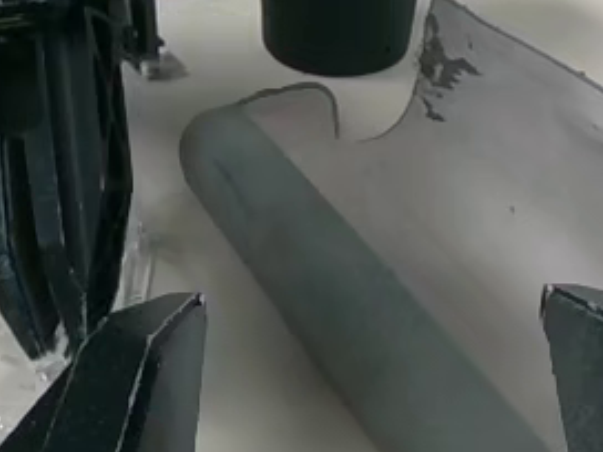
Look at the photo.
Operator: Which is farther out, the surface at (559, 116) or the surface at (34, 284)?
Robot: the surface at (559, 116)
Operator: the depth at the surface at (21, 271)? Answer in m.
Robot: 0.179 meters
Operator: When you look at this picture and think about how far things are from the camera, which would you say is nearer, the surface at (510, 167) or the surface at (508, 426)?
Robot: the surface at (508, 426)
Operator: Less than 0.1 meters from the camera: is that where the surface at (295, 91) is? Reply YES or NO.
Robot: NO
Operator: Please give distance of the surface at (21, 271) from the surface at (295, 91). Answer in m.
Robot: 0.115 meters
Operator: distance camera the surface at (471, 80)
Answer in m.
Robot: 0.266 meters
